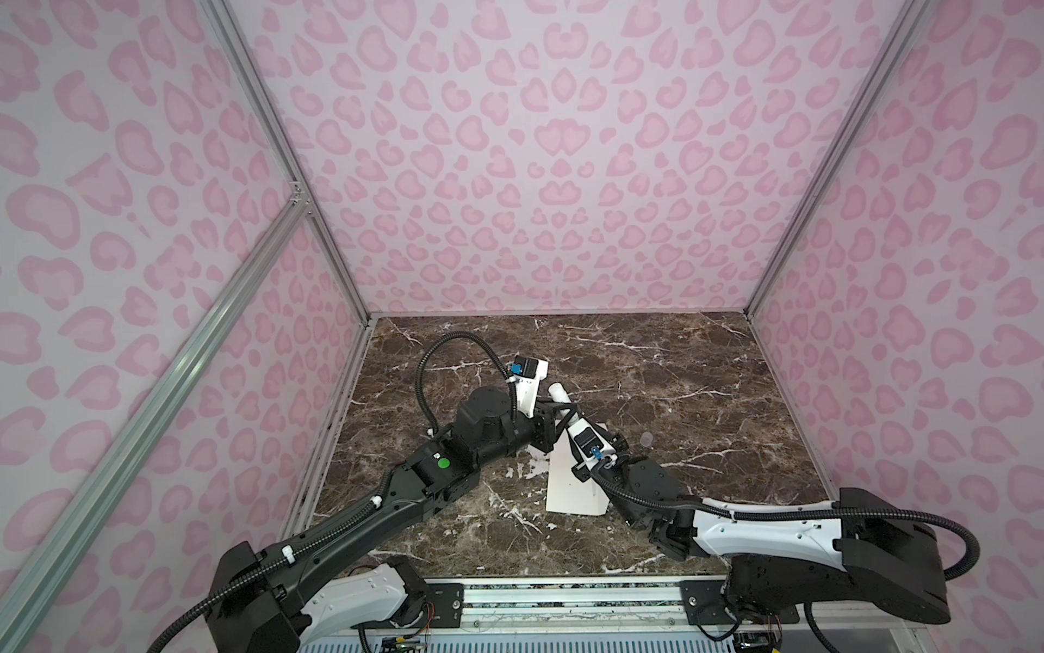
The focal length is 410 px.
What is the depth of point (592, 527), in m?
0.842
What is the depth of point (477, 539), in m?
0.826
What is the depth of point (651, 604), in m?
0.758
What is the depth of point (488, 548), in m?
0.815
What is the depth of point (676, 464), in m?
0.927
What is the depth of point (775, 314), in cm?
117.6
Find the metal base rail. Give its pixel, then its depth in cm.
(645, 605), 75.8 cm
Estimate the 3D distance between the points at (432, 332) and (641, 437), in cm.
65.5
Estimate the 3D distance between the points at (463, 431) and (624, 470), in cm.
27.0
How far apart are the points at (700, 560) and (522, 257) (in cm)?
82.5
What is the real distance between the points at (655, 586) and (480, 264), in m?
0.870
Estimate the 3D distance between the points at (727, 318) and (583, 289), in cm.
44.1
